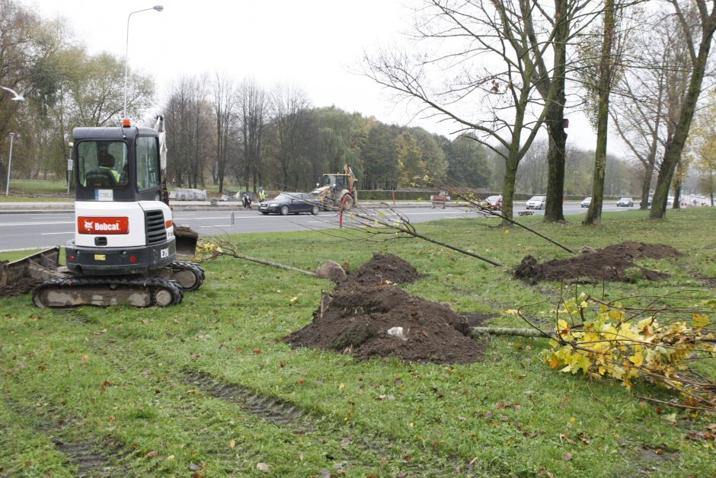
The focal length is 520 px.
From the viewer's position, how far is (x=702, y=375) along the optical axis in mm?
5312

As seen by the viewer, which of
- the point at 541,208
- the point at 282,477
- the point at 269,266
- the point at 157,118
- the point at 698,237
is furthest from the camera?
the point at 541,208

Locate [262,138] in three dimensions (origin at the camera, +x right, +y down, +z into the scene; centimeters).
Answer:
(-1146, -1201, 6266)

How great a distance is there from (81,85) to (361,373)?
5622 cm

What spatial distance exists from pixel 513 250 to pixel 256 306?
9.64 m

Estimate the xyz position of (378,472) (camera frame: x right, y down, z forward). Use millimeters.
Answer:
(156, 1804, 4039)

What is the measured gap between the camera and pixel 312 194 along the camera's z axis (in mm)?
12625

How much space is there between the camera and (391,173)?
67.7 meters

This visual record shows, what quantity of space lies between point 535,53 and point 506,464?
21092mm

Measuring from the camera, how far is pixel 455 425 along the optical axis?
4.71m

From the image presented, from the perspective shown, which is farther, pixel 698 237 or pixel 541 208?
pixel 541 208

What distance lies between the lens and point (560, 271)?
11156 mm

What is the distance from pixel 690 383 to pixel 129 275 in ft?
27.0

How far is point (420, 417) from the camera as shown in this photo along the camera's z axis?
16.0ft

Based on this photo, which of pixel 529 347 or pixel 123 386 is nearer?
pixel 123 386

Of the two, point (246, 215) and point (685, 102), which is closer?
point (685, 102)

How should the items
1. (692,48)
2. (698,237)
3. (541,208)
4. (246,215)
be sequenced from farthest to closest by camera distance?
(541,208) > (246,215) > (692,48) > (698,237)

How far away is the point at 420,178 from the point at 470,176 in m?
63.3

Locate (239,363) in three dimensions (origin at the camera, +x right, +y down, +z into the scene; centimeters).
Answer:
(-143, 151, 632)

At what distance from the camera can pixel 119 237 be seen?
841cm

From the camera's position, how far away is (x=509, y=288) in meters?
10.7

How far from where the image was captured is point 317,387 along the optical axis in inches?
217

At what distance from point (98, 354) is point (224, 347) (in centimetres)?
159
